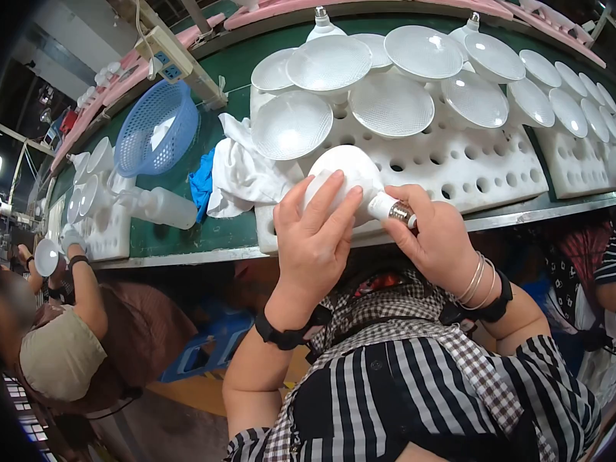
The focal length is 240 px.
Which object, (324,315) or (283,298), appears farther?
(324,315)

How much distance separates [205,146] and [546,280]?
3.628ft

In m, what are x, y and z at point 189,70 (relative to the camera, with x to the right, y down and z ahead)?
(-0.237, -0.307, 0.336)

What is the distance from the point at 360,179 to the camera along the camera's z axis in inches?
9.81

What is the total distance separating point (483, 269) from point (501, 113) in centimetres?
24.1

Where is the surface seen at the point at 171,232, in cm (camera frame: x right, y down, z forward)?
(-30.7, 0.4, 46.5)

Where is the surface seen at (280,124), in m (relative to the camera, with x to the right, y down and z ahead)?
(-0.040, -0.149, 0.307)

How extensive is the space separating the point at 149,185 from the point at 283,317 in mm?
501

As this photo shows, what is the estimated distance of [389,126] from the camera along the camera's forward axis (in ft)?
0.884

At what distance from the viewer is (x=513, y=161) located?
11.44 inches

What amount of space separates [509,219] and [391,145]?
0.854 ft

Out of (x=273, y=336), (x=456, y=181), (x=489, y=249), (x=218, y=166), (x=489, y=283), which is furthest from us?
(x=489, y=249)

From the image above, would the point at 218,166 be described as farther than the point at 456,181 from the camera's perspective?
Yes

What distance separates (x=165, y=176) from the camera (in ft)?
1.616

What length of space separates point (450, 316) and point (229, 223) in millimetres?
397

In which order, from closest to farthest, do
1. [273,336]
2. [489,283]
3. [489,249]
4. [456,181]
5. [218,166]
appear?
[489,283], [273,336], [456,181], [218,166], [489,249]

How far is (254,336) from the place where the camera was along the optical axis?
291mm

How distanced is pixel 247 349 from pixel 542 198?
583 millimetres

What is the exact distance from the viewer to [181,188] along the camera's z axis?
46.9cm

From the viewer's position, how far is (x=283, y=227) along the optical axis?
9.95 inches

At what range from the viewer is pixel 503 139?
30.0cm

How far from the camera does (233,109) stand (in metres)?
0.479
